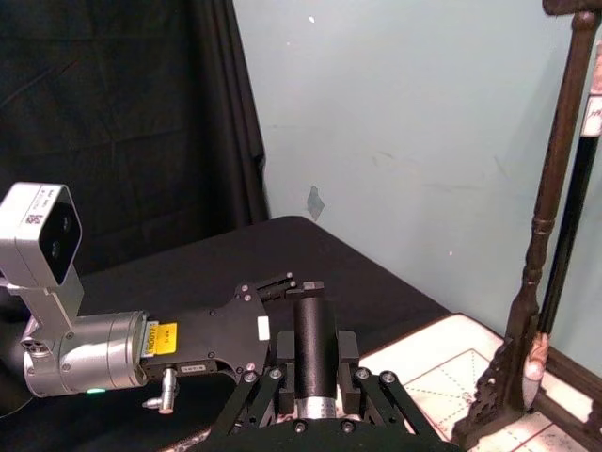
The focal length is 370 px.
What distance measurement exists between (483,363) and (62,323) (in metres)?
0.39

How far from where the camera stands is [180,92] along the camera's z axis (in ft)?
2.67

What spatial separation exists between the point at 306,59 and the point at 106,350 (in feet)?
1.76

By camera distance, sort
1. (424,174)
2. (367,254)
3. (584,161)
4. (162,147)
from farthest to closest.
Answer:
1. (162,147)
2. (367,254)
3. (424,174)
4. (584,161)

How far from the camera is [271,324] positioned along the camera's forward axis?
49.3cm

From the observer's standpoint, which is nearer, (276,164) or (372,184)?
(372,184)

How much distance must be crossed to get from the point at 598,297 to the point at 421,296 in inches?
8.30

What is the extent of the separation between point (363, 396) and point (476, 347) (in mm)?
330

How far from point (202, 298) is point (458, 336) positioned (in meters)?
0.36

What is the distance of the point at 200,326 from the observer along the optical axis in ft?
0.96

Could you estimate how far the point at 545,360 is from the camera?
0.26 meters

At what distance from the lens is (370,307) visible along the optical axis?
49.9 centimetres

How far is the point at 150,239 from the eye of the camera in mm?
862

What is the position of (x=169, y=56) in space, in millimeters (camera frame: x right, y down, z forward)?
(-275, -361, 781)

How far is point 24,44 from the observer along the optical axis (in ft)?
2.07

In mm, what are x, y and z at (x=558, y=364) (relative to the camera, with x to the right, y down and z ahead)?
(185, 99, 262)

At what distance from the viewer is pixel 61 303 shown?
220mm

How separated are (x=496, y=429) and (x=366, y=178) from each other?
36.3cm

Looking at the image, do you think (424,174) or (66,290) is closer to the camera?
(66,290)

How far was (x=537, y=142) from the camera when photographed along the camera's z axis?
13.17 inches

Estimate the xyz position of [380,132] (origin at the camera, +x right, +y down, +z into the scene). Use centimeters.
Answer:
(11.3, -13.1, 51.5)

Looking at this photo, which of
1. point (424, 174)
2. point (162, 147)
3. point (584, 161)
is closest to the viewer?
point (584, 161)

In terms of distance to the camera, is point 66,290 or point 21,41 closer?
point 66,290
